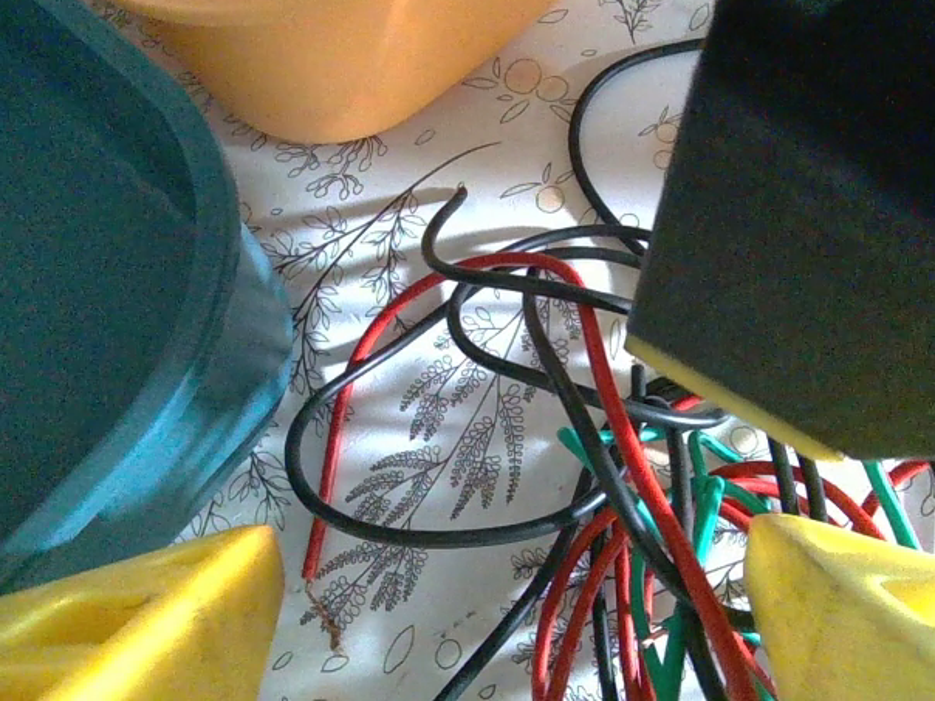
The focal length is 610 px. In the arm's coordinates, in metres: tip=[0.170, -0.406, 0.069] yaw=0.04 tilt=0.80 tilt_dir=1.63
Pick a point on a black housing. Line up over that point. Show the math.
Black housing: at (836, 191)
Where the gripper would land: (516, 550)
Gap right in the picture ≈ 0.029 m
Gap up in the picture ≈ 0.028 m
Picture right, in the arm's axes = (cos(yaw), sin(yaw)) = (cos(0.04), sin(0.04)) = (0.999, 0.040)
Picture up, in the arm's axes = (-sin(yaw), cos(yaw)) = (-0.040, 0.999)
Move = gap right · picture right + gap up · picture up = 0.029 · (0.999, 0.040) + 0.028 · (-0.040, 0.999) = (0.028, 0.029) m
New position = tip + move = (0.170, -0.406) + (0.028, 0.029) = (0.198, -0.377) m
Length of the move = √(0.028² + 0.029²) = 0.040 m
Already lined up (within 0.02 m)? 0.040 ≥ 0.02, so no
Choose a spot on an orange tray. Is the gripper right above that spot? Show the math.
Orange tray: at (356, 36)
Where the gripper would land: (516, 550)
Gap right in the picture ≈ -0.032 m
Gap up in the picture ≈ 0.104 m
Picture right, in the arm's axes = (cos(yaw), sin(yaw)) = (cos(0.04), sin(0.04)) = (0.999, 0.040)
Picture up, in the arm's axes = (-sin(yaw), cos(yaw)) = (-0.040, 0.999)
Move = gap right · picture right + gap up · picture up = -0.032 · (0.999, 0.040) + 0.104 · (-0.040, 0.999) = (-0.036, 0.103) m
New position = tip + move = (0.170, -0.406) + (-0.036, 0.103) = (0.134, -0.303) m
Length of the move = √((-0.036)² + 0.103²) = 0.109 m
Lined up (within 0.02 m)? 0.109 ≥ 0.02, so no
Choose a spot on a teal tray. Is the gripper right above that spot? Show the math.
Teal tray: at (109, 268)
Where the gripper would land: (516, 550)
Gap right in the picture ≈ -0.110 m
Gap up in the picture ≈ 0.073 m
Picture right, in the arm's axes = (cos(yaw), sin(yaw)) = (cos(0.04), sin(0.04)) = (0.999, 0.040)
Picture up, in the arm's axes = (-sin(yaw), cos(yaw)) = (-0.040, 0.999)
Move = gap right · picture right + gap up · picture up = -0.110 · (0.999, 0.040) + 0.073 · (-0.040, 0.999) = (-0.113, 0.069) m
New position = tip + move = (0.170, -0.406) + (-0.113, 0.069) = (0.057, -0.337) m
Length of the move = √((-0.113)² + 0.069²) = 0.132 m
Lined up (within 0.02 m)? 0.132 ≥ 0.02, so no
